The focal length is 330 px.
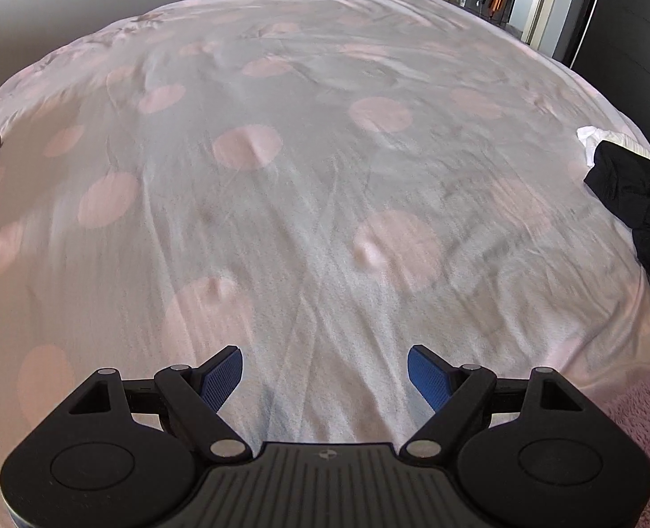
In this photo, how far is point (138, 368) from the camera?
195mm

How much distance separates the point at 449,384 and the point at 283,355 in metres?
0.125

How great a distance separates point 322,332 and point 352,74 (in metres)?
0.350

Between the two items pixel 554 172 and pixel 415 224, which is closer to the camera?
pixel 415 224

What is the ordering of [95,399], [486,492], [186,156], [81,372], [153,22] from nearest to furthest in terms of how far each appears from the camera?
[486,492] < [95,399] < [81,372] < [186,156] < [153,22]

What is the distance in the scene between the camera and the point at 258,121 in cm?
33.1

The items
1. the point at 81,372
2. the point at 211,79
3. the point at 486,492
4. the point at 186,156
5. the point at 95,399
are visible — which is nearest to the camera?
the point at 486,492

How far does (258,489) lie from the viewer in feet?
0.157

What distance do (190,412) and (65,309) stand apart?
0.755 feet

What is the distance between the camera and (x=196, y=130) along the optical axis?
0.323 m

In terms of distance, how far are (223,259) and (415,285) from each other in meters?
0.143

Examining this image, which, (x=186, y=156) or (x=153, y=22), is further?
(x=153, y=22)

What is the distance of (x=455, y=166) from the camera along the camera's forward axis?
0.988 feet

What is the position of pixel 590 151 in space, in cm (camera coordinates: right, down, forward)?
(35.9, -15.6, 32.4)

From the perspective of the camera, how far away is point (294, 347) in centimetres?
20.7

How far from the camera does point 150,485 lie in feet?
0.144

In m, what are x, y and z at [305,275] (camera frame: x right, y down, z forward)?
(-0.014, 0.008, 0.236)

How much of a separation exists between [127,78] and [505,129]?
1.878 ft

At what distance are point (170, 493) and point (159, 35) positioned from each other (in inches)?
31.64

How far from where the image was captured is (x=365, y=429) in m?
0.177

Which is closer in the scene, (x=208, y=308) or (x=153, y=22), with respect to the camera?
(x=208, y=308)

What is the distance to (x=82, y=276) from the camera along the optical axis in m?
0.228

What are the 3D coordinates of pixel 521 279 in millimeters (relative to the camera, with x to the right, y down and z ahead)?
(158, 12, 234)
